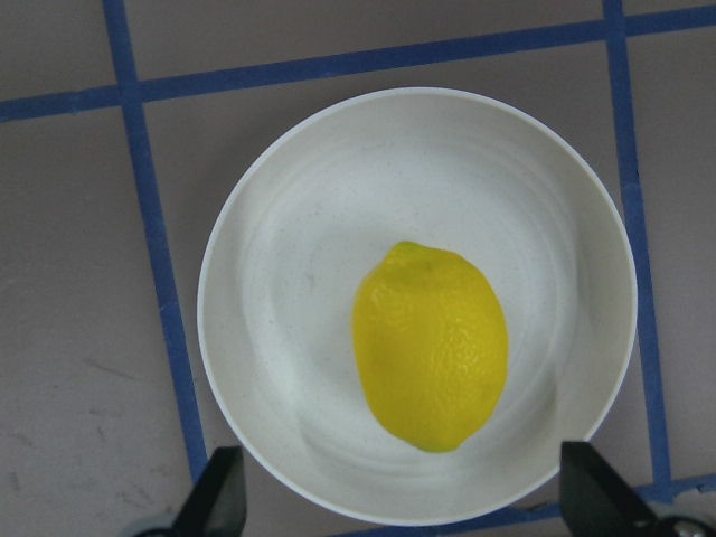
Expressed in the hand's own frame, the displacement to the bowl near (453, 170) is 3 cm to the right, 9 cm up and 10 cm forward.
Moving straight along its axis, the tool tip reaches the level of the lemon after 4 cm.
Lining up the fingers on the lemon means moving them 1 cm to the right and 3 cm up.
